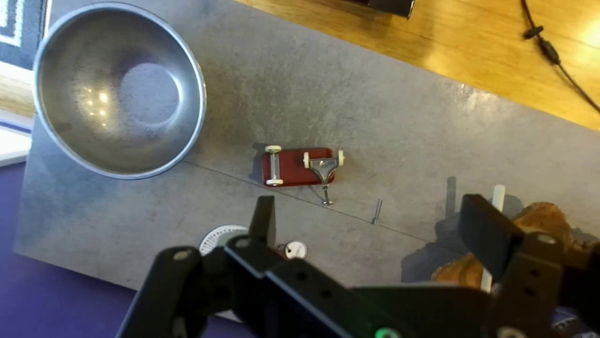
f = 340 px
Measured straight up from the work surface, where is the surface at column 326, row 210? 0 in
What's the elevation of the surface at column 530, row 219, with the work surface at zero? 2 in
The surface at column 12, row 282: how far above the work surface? 1 in
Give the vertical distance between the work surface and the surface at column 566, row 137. 0 in
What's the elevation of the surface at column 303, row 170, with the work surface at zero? 1 in
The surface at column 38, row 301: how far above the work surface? 2 in
